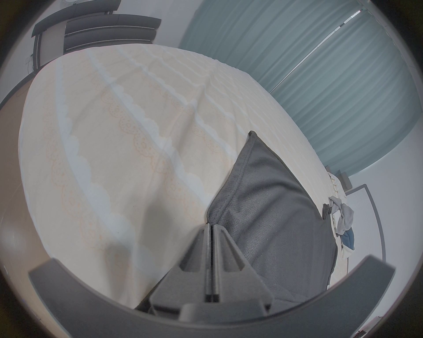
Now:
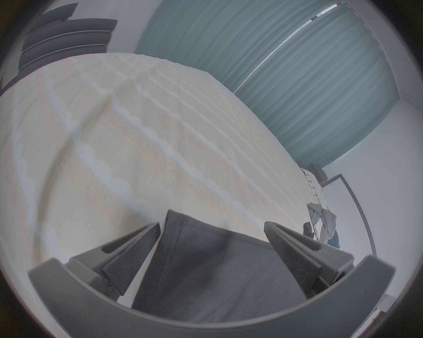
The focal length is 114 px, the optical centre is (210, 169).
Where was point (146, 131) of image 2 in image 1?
[231, 100]
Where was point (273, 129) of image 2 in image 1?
[305, 131]
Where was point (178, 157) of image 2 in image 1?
[248, 116]
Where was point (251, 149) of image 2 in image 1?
[285, 132]
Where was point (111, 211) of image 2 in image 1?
[227, 121]
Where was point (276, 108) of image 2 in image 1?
[309, 110]
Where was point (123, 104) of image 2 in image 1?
[215, 84]
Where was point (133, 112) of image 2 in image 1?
[222, 90]
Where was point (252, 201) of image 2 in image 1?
[286, 155]
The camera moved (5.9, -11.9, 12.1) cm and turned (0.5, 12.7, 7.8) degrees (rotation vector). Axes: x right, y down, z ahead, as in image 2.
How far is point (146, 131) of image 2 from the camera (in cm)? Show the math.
Match in image 1: (231, 100)
Lens distortion: too large to triangulate
Depth ≈ 14.0 cm
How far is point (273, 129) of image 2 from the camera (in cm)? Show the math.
Match in image 1: (305, 131)
Lens distortion: too large to triangulate
Depth ≈ 124.3 cm
